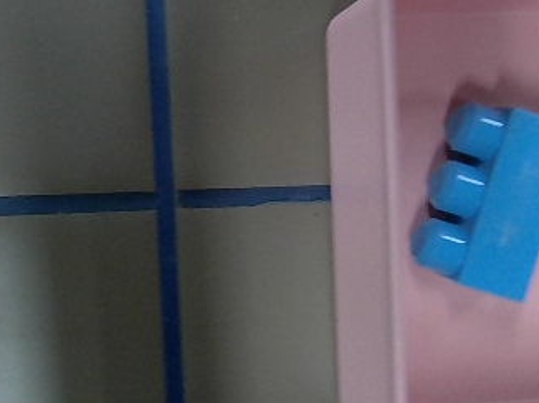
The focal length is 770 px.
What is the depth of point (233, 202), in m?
0.421
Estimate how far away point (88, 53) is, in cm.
39.9
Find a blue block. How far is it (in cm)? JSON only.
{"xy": [500, 190], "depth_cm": 40.4}
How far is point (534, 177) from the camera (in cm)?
40.3
